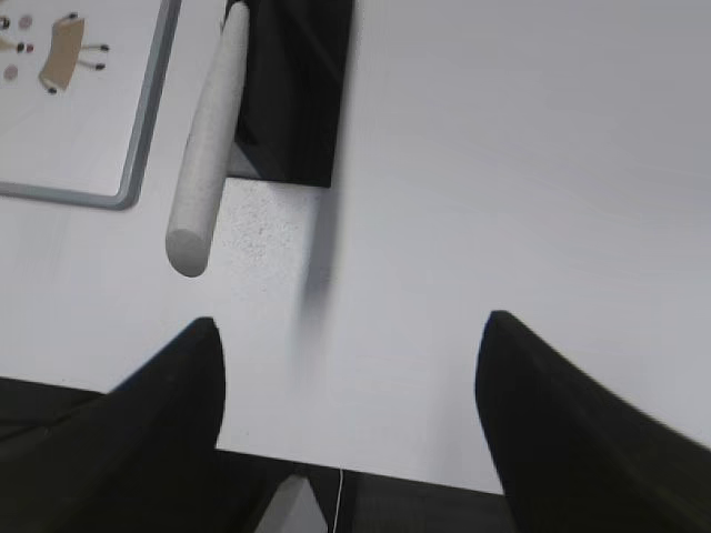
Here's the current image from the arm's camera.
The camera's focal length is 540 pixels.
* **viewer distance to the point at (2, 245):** 38.3 cm
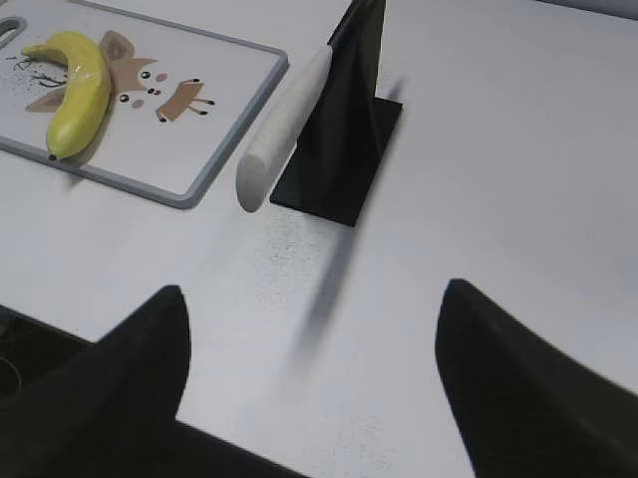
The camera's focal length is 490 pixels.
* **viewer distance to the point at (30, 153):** 44.5 cm
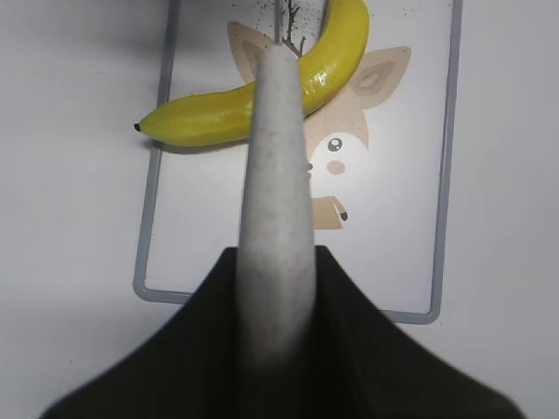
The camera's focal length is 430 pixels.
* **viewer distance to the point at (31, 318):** 29.9 cm
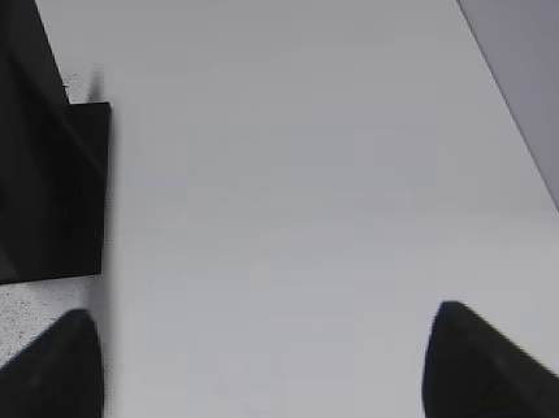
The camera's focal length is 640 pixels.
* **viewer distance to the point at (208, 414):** 34.0 cm
